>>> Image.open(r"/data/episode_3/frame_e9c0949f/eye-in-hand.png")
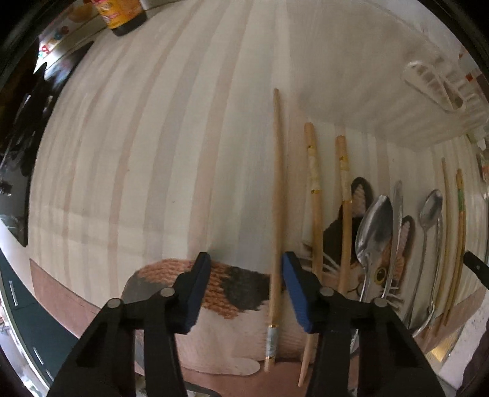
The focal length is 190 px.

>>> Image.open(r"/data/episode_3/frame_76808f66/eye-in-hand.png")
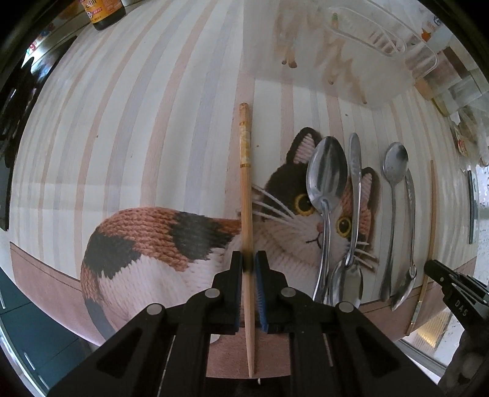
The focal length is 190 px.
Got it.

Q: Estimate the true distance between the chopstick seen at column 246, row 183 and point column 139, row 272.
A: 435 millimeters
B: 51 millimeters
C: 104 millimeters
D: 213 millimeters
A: C
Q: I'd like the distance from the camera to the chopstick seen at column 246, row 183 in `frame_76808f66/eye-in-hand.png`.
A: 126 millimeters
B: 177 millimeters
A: A
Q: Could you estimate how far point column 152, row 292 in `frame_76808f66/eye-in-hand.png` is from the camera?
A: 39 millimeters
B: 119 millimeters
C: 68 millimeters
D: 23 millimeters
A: B
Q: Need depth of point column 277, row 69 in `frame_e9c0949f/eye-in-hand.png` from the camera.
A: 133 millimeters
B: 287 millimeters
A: A
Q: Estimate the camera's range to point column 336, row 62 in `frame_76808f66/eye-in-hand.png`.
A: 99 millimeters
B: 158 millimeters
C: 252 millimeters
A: A
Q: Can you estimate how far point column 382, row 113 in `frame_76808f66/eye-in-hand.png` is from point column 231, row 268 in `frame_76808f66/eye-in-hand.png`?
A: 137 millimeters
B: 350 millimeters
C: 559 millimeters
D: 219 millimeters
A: D
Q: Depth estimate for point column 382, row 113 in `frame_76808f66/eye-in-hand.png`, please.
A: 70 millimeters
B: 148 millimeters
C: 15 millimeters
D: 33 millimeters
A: B
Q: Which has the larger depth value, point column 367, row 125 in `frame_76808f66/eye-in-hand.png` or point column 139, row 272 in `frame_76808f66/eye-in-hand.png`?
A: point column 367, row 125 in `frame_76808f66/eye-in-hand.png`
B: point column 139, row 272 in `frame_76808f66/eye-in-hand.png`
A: A
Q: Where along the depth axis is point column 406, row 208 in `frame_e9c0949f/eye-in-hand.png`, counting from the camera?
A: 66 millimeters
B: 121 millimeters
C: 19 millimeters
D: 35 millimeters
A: B
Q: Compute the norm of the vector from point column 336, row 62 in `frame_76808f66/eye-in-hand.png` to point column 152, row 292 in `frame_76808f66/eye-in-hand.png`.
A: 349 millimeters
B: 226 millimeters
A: B
